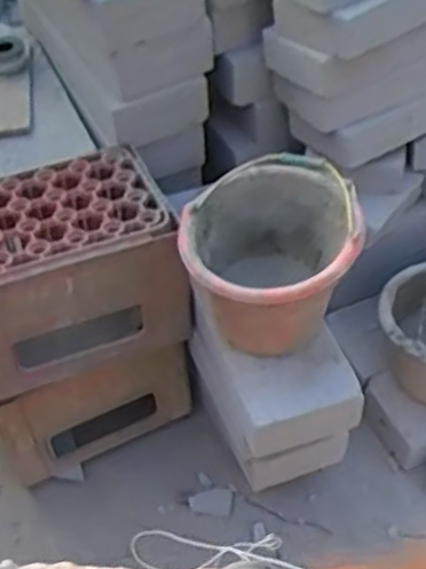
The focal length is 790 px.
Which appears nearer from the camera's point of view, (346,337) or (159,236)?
(159,236)

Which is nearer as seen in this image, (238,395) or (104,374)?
(238,395)

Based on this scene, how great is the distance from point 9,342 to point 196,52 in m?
0.65

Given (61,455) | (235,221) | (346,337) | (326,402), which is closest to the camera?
(326,402)

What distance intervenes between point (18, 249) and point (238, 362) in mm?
433

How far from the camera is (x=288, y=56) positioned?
1628 millimetres

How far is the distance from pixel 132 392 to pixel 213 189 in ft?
1.58

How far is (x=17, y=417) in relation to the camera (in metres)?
1.56

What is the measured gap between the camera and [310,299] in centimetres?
125.2

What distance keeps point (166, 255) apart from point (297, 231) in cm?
24.2

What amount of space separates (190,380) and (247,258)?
1.183 ft

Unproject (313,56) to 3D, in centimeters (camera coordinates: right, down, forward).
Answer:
(18.5, -41.7, 155.7)

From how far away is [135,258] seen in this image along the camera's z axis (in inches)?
55.42

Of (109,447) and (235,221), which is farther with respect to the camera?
(109,447)

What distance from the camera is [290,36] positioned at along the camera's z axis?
1595 millimetres

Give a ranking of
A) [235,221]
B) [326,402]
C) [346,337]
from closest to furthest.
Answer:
[326,402] < [235,221] < [346,337]

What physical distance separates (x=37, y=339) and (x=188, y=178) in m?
0.56

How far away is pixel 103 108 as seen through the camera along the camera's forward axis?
1.62 metres

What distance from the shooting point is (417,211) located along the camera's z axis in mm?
1826

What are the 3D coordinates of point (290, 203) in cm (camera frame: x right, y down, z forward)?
(13.5, -13.9, 143.1)

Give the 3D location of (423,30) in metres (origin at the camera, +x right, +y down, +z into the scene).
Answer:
(0.396, -0.472, 1.590)

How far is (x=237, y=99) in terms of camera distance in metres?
1.77

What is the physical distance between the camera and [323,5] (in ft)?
4.74
